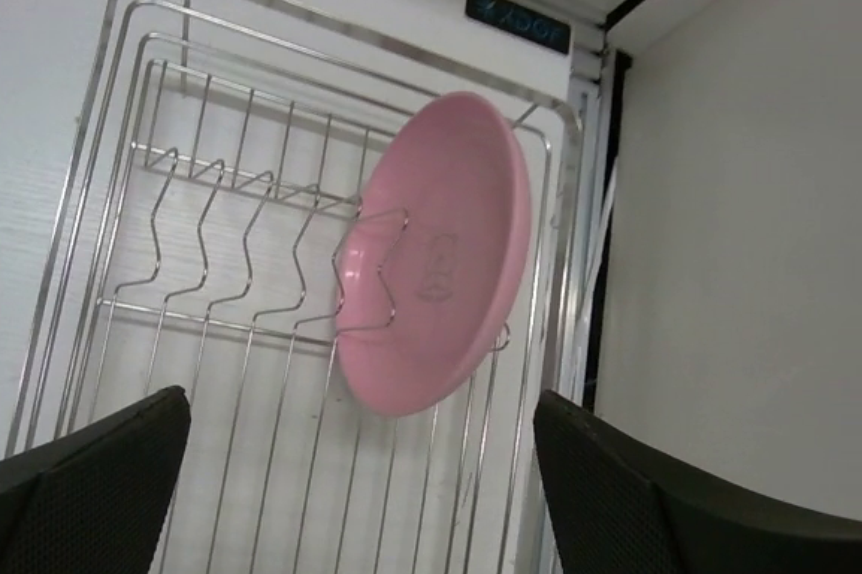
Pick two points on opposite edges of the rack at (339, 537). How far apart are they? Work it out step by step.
Physical size ≈ 39.2 cm
Edge pixels: (39, 303), (537, 374)
Size in pixels = √((537 - 39)² + (374 - 303)²) = 503 px
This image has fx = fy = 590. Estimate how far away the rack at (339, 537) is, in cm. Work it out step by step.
Distance = focal length × physical size / size in pixels = 590 × 39.2 / 503 = 46.0 cm
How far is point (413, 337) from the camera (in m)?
0.370
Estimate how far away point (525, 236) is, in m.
0.280
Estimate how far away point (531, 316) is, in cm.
51.4
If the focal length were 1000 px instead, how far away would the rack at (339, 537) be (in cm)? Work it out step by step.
Distance = focal length × physical size / size in pixels = 1000 × 39.2 / 503 = 77.9 cm
